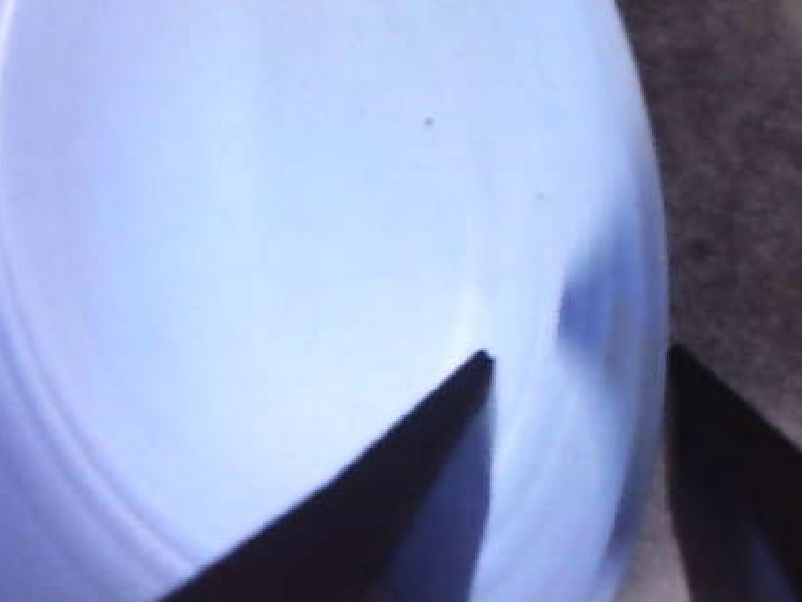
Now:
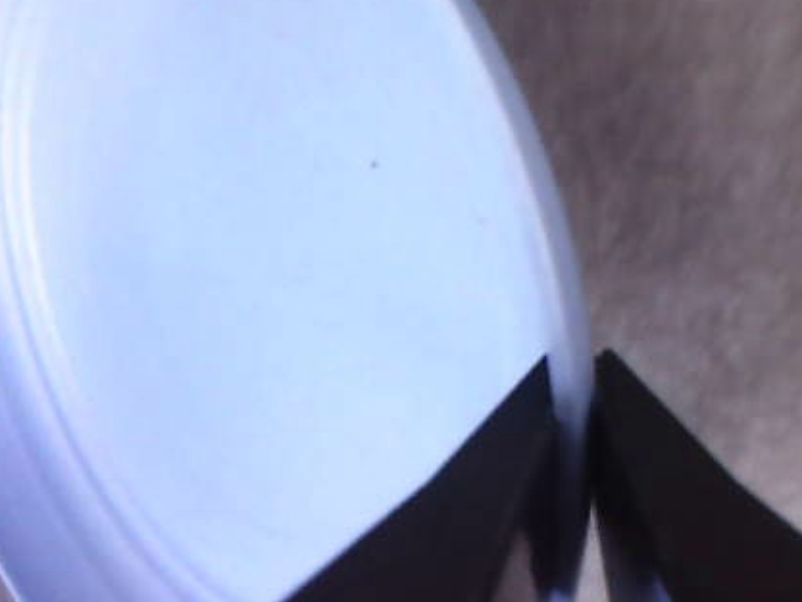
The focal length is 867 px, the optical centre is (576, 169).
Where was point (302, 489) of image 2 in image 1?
out of view
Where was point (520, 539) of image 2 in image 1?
on the gripper
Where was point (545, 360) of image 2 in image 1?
on the gripper
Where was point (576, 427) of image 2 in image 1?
on the gripper
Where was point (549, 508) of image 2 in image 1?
on the gripper
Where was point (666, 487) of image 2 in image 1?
on the gripper
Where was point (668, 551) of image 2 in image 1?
on the gripper
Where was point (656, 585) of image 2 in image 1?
on the gripper
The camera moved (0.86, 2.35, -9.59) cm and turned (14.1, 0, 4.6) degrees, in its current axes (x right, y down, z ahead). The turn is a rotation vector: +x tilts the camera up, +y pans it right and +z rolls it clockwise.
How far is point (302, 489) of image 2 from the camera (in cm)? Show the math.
Same point in image 1: out of view, so can't triangulate
Estimated depth ≈ 17.4 cm
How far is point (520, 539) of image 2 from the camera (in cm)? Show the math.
Same point in image 1: it moves with the camera, so can't triangulate
Estimated depth ≈ 7.7 cm
